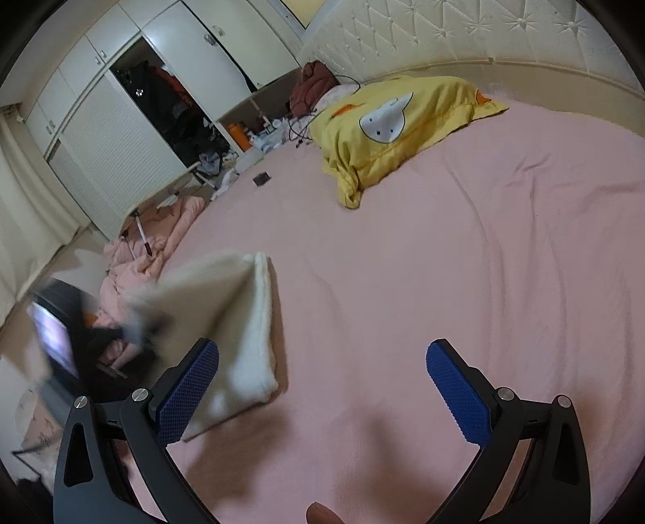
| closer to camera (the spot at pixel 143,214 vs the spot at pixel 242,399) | spot at pixel 242,399 |
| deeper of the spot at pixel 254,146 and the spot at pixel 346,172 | spot at pixel 254,146 |
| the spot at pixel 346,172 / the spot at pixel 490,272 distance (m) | 0.304 |
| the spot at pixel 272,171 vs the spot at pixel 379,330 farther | spot at pixel 272,171 |
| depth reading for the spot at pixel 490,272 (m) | 0.185 |
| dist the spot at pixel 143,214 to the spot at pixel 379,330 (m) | 1.336 |
